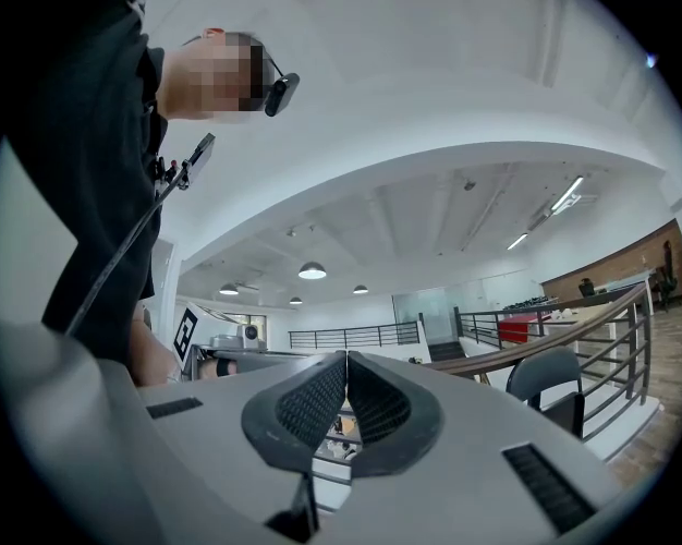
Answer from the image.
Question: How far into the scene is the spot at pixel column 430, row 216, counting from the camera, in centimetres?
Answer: 370 cm.

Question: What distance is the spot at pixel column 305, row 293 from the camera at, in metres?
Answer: 7.56 m.

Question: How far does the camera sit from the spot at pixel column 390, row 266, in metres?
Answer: 6.48 m.

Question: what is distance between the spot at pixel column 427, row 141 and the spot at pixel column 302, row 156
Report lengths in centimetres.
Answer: 96 cm.

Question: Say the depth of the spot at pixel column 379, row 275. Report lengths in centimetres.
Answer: 659 cm.

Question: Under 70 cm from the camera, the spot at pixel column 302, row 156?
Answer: No.

